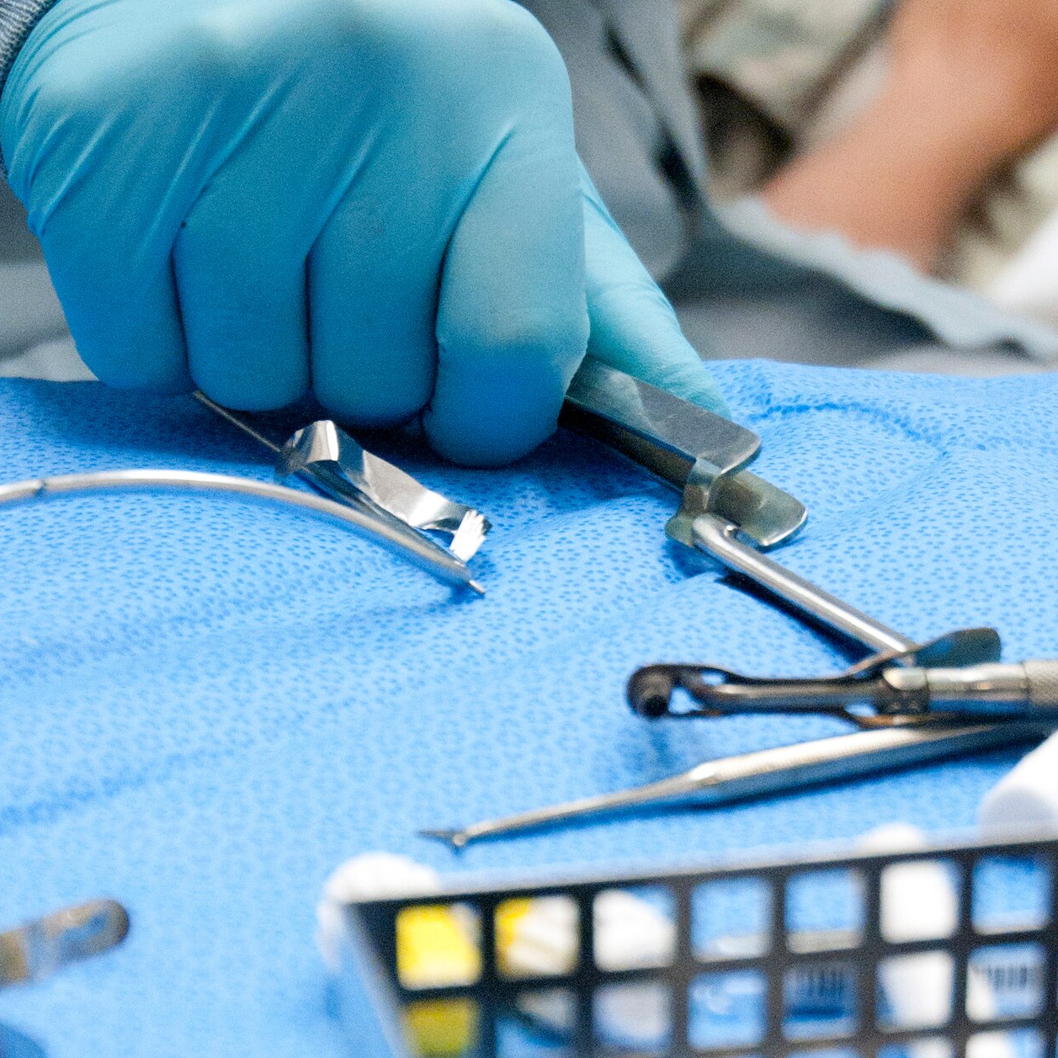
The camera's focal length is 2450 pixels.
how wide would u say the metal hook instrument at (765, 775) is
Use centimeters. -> Around 0.7 centimetres, I'd say.
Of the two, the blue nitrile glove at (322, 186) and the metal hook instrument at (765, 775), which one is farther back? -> the blue nitrile glove
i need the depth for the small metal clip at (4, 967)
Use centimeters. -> Maybe 32.6 centimetres.
